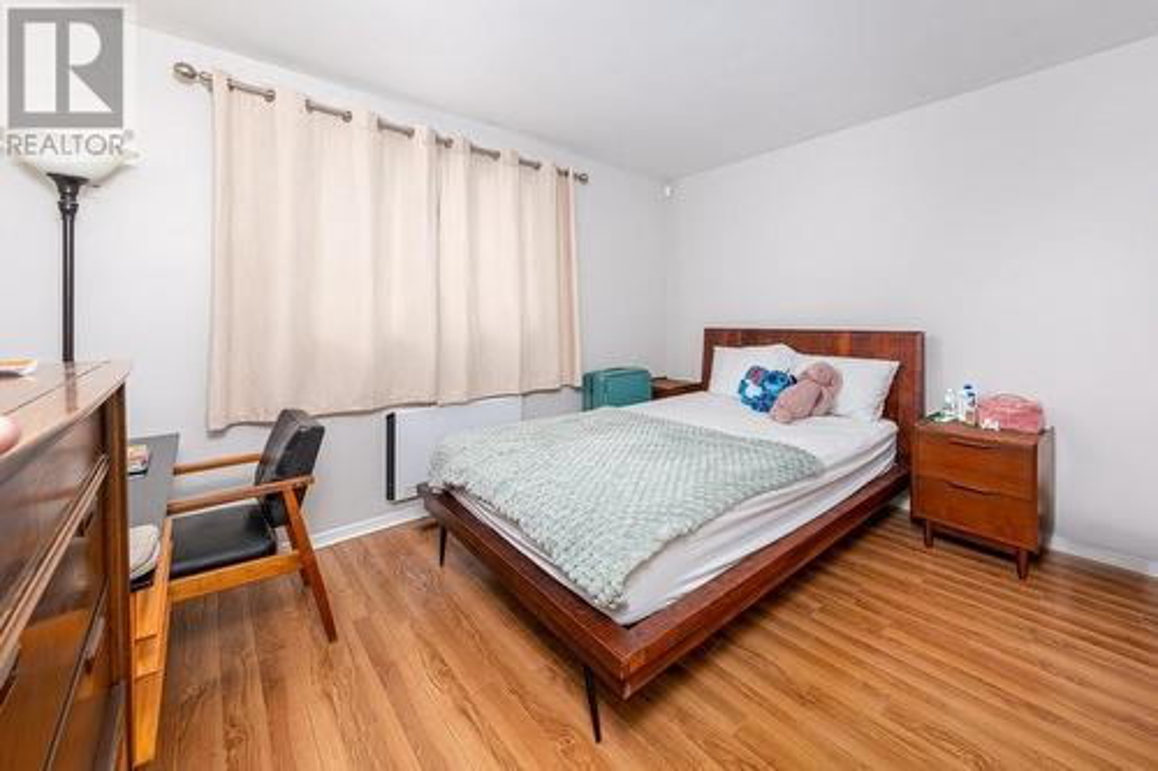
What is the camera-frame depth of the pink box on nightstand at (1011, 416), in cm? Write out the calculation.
Opposite edges: (975, 409), (1045, 416)
Physical span parallel to the image plane ≈ 34.4 cm
Span in pixels = √((1045 - 975)² + (416 - 409)²) = 70 px
Focal length ≈ 480 px
Distance from the camera = focal length · physical span / span in pixels = 480 · 34.4 / 70 = 235.9 cm
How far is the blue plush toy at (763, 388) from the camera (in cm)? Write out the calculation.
Opposite edges: (787, 370), (752, 410)
Physical span parallel to the image plane ≈ 33.3 cm
Span in pixels = √((787 - 752)² + (410 - 370)²) = 53 px
Distance from the camera = focal length · physical span / span in pixels = 480 · 33.3 / 53 = 301.6 cm
